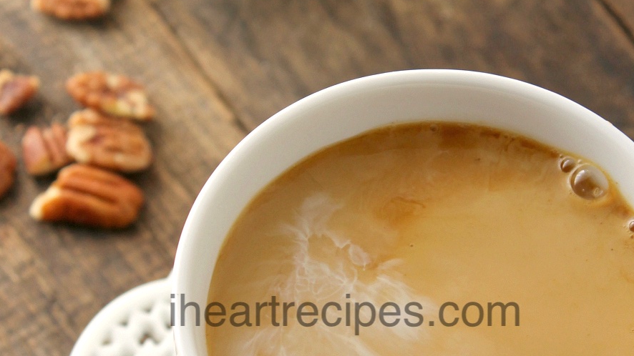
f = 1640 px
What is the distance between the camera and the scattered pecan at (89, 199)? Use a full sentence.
The scattered pecan at (89, 199) is at a depth of 411 mm.
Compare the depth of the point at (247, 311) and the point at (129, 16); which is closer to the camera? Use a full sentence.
Comparing how far the point at (247, 311) and the point at (129, 16) are from the camera, the nearer is the point at (247, 311).
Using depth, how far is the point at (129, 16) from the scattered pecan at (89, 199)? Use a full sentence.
The actual distance between the point at (129, 16) and the scattered pecan at (89, 199) is close to 67 mm.
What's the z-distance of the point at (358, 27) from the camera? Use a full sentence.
The range from the camera to the point at (358, 27) is 452 mm.
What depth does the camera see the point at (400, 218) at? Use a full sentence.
The range from the camera to the point at (400, 218) is 306 mm.
